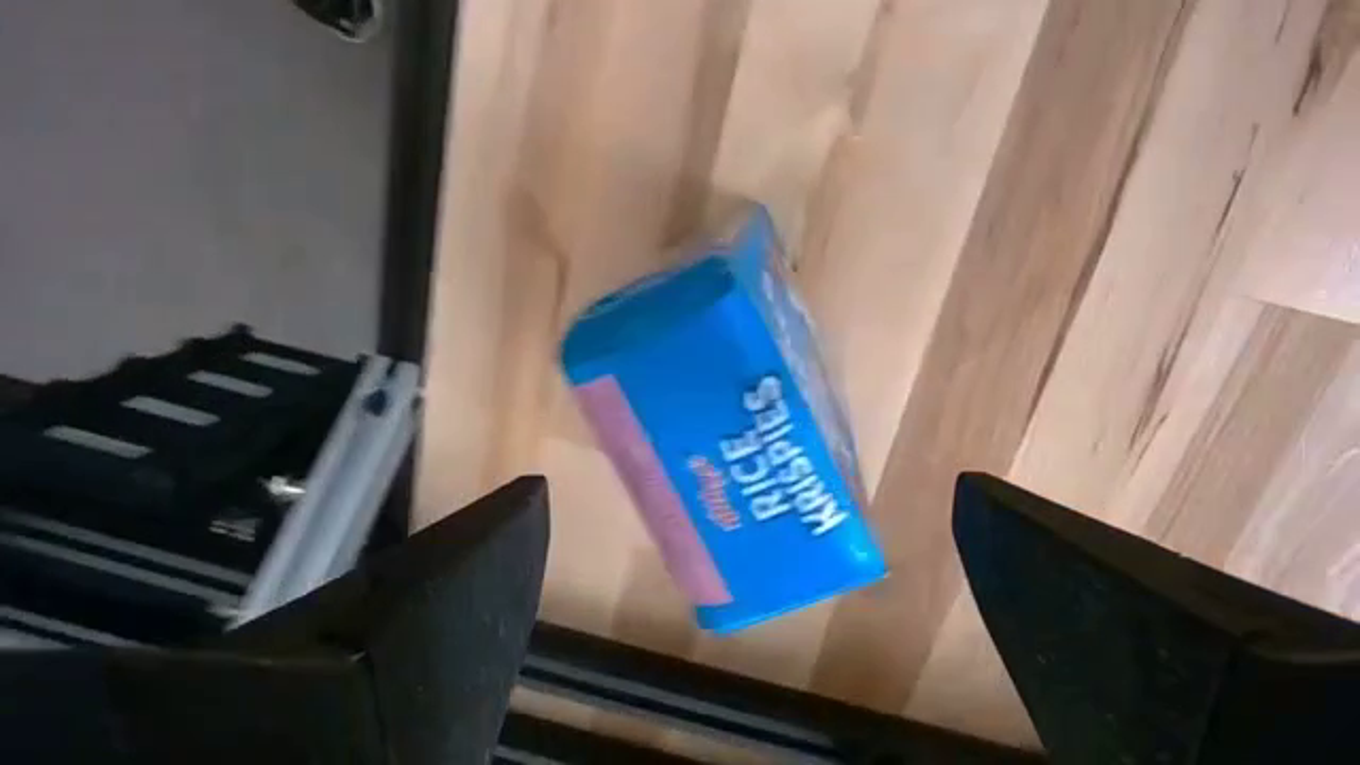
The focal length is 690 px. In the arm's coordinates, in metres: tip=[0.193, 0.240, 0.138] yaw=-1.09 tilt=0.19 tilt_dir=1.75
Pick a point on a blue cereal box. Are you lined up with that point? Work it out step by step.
Blue cereal box: pixel (723, 447)
Where the gripper would land: (770, 449)
Error right in the image ≈ -0.009 m
Error up in the image ≈ 0.000 m
Image right, in the arm's axes = (cos(yaw), sin(yaw)) = (cos(-1.09), sin(-1.09)) = (0.462, -0.887)
Image up, in the arm's axes = (-sin(yaw), cos(yaw)) = (0.887, 0.462)
Move = error right × image right + error up × image up = -0.009 × (0.462, -0.887) + 0.000 × (0.887, 0.462) = (-0.004, 0.008) m
Goal = tip + move = (0.193, 0.240) + (-0.004, 0.008) = (0.189, 0.248) m
Length of the move = √((-0.004)² + 0.008²) = 0.009 m
Lined up (within 0.02 m)? 0.009 < 0.02, so yes
